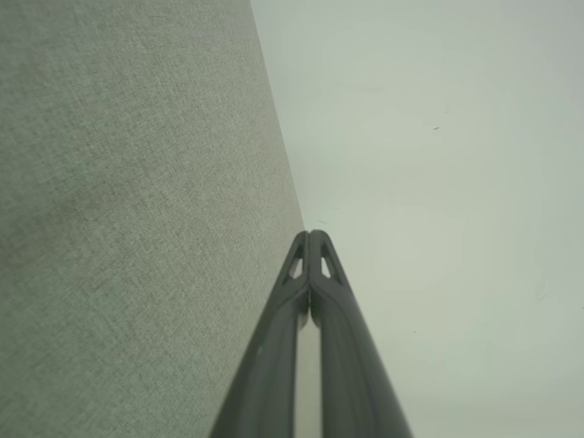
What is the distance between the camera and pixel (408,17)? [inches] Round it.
Around 18 in.
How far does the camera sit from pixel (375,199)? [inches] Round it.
Depth: 23 in.
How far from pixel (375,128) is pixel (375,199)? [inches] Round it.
My estimate is 5 in.
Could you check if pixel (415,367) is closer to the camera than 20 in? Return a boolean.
False
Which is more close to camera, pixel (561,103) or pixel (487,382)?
The nearer one is pixel (561,103).
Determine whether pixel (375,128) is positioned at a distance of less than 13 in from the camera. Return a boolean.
False
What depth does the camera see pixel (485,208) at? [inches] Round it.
It's roughly 21 in from the lens.
